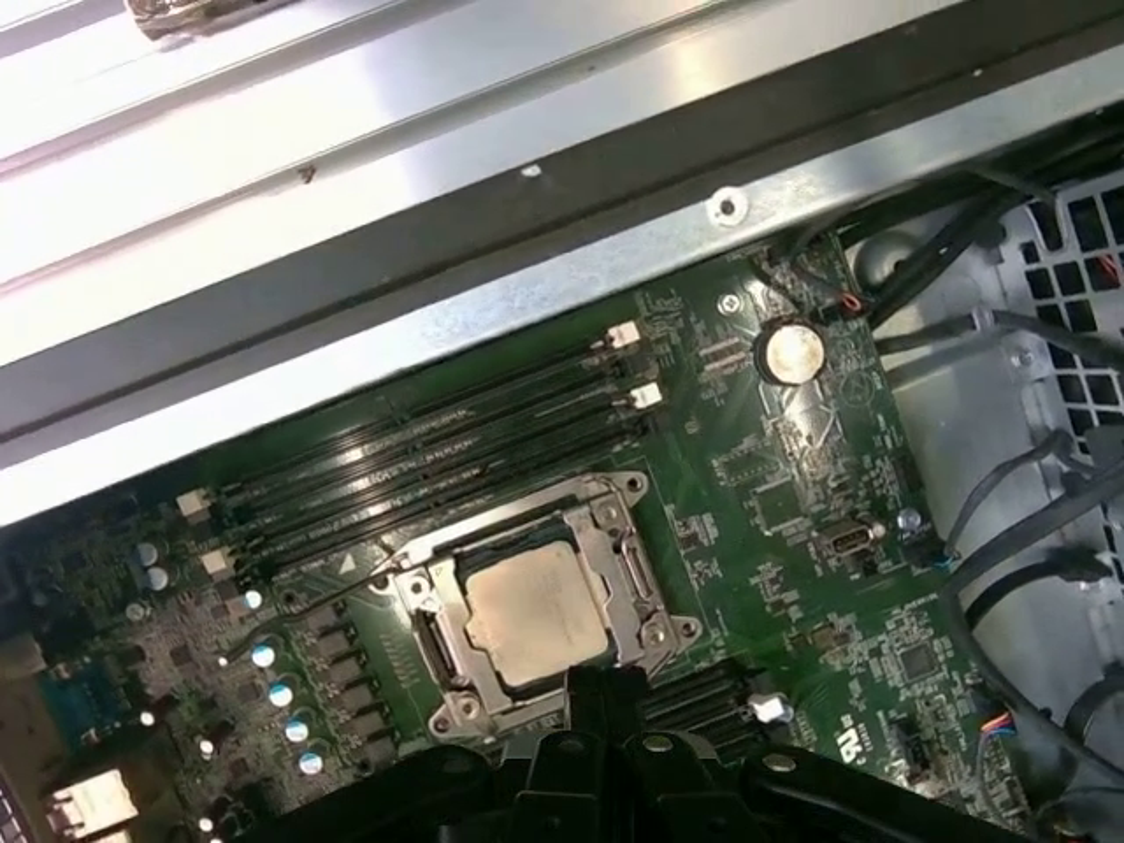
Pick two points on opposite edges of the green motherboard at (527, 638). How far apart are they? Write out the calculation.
Actual size ≈ 28.9 cm
Endpoints: (156, 758), (925, 511)
Size in pixels = √((925 − 156)² + (758 − 511)²) = 808 px
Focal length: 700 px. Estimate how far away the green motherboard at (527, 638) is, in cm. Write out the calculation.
Depth = focal length × actual size ÷ size in pixels = 700 × 28.9 ÷ 808 = 25.0 cm
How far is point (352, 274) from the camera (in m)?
0.087
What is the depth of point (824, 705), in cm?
25.6
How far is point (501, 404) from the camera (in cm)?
24.0
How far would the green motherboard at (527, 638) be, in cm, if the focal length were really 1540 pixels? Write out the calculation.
Depth = focal length × actual size ÷ size in pixels = 1540 × 28.9 ÷ 808 = 55.1 cm
